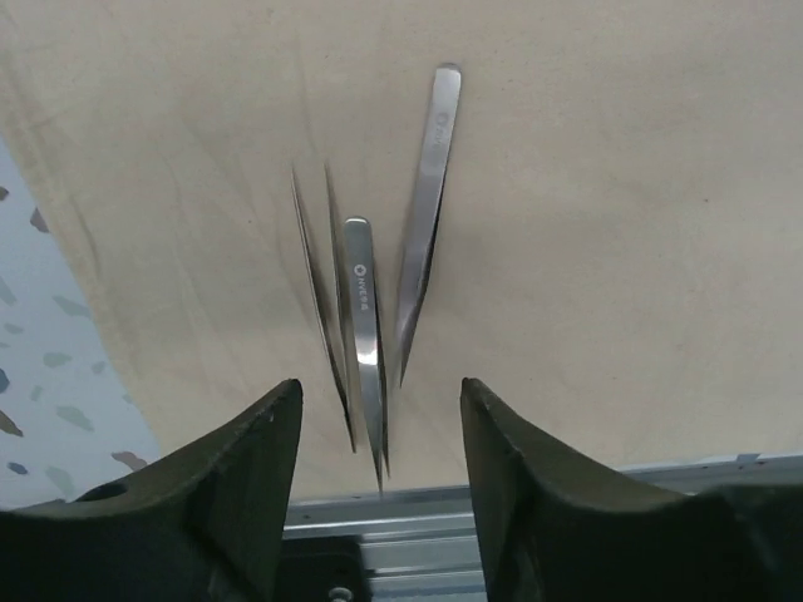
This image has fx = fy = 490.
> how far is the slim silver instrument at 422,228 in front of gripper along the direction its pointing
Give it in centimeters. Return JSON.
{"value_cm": 6.6}
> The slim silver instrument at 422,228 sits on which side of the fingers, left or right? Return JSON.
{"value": "right"}
